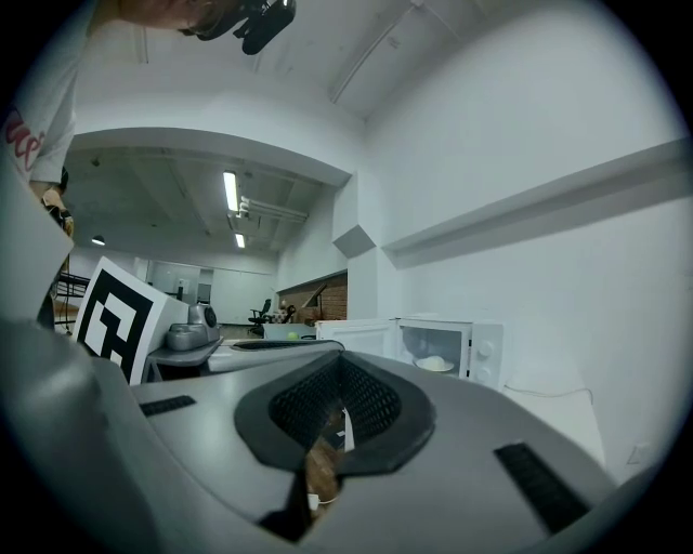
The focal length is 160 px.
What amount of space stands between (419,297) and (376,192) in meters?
0.887

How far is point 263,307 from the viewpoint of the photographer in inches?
202.90

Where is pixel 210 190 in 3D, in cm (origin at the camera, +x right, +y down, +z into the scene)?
(-308.7, -188.3, 286.3)

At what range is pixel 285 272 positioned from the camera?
4455 millimetres

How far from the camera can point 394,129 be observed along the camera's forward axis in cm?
109.5

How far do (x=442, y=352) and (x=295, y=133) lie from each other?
1.807 m

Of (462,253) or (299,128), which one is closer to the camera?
(462,253)

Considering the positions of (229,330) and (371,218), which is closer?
(371,218)

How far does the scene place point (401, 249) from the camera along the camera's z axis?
1184 mm

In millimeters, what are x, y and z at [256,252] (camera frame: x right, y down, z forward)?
(-3405, -784, 5724)

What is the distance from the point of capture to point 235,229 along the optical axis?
3.722m

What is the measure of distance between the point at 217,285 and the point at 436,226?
6.642 m

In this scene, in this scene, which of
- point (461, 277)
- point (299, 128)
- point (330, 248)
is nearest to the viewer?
point (461, 277)

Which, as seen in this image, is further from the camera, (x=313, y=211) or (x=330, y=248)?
(x=313, y=211)

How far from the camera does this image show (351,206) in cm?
121.9

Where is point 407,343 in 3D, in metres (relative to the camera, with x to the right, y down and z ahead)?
(0.307, 0.349, 0.746)

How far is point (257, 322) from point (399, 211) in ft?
16.454

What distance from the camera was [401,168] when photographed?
3.348ft

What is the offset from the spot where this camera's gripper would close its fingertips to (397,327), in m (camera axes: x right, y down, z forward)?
(0.241, 0.191, 0.590)

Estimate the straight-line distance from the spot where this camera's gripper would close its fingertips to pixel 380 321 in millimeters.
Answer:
595

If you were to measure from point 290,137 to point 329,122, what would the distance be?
54.9 cm

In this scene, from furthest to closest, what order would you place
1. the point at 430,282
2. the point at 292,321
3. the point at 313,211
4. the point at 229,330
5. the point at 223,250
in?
the point at 223,250 → the point at 229,330 → the point at 292,321 → the point at 313,211 → the point at 430,282

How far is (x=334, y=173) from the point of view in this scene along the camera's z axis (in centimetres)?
126.1

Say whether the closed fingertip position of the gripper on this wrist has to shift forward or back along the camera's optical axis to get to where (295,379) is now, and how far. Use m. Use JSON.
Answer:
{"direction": "back", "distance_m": 0.036}

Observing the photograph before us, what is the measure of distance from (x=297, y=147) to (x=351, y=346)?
1.372 meters

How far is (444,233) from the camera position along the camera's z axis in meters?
0.866

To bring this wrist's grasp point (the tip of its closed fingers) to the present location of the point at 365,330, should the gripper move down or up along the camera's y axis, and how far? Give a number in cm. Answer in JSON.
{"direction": "down", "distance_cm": 17.6}
